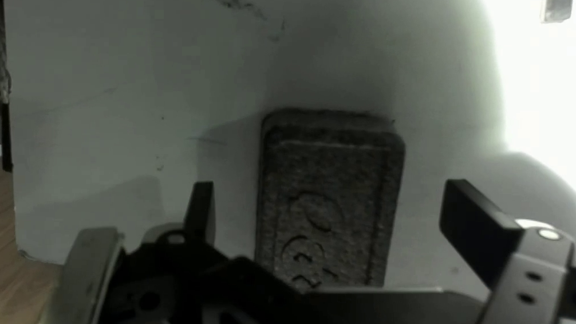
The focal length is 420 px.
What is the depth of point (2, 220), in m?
0.776
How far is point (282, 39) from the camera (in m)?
0.165
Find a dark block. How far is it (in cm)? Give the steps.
Location: (335, 187)
Endpoints: (257, 197), (396, 205)
Size in the image = √((396 − 257)² + (205 − 197)²) = 139 px
Physical size ≈ 5.2 cm
Depth = focal length × physical size ÷ size in the image = 420 × 5.2 ÷ 139 = 15.7 cm
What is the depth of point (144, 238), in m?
0.191
